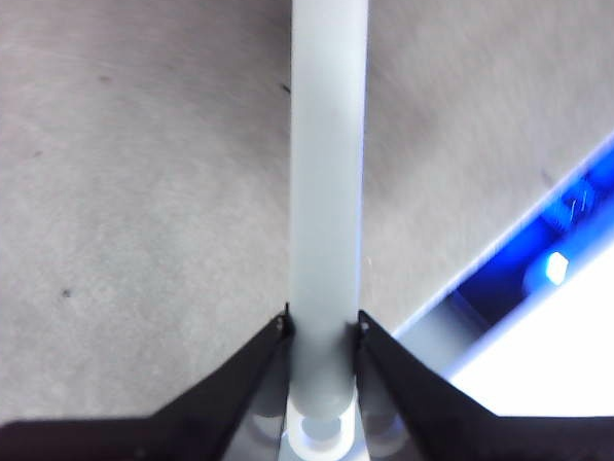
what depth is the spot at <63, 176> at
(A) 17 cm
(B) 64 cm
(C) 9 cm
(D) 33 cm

(D) 33 cm

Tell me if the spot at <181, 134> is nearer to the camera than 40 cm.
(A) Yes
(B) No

(A) Yes

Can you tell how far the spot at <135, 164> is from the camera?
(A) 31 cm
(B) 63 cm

(A) 31 cm

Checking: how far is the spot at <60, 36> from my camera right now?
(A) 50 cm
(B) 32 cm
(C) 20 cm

(B) 32 cm

